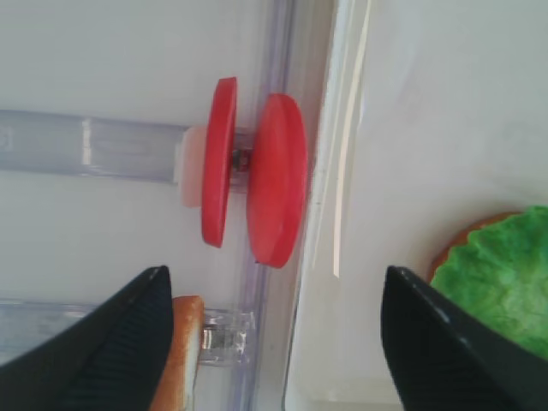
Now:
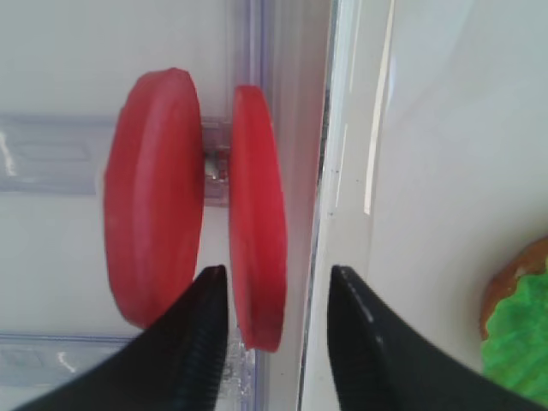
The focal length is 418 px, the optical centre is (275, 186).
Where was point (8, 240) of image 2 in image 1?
[73, 215]
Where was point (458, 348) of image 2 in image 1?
hidden
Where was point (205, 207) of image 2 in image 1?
[228, 195]
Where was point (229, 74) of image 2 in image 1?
[255, 100]
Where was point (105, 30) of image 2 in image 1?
[175, 66]
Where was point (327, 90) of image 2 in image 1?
[319, 114]
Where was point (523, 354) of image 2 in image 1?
hidden
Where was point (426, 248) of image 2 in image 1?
[386, 234]
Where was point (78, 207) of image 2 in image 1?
[133, 191]
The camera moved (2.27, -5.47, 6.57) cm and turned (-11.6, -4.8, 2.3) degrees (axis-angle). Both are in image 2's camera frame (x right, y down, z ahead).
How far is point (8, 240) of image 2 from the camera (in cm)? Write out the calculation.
Same point in image 1: (73, 215)
Lens distortion: small
With the camera's turn undone = (73, 215) rotated by (11.6, 4.8, -2.3) degrees = (113, 138)
Disparity in x = 113 − 8 = 105 px
Pixels from centre = 113 − 275 = -162 px
Depth = (focal length × move right − pixels from centre × move ahead) / disparity = (418 × 2.27 − (-162) × 6.57) / 105 = (948.86 − (-1064.34)) / 105 = 2013.2 / 105 = 19.2 cm
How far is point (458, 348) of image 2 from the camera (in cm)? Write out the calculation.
Same point in image 1: hidden, so can't triangulate
Depth by eye ≈ 21.6 cm
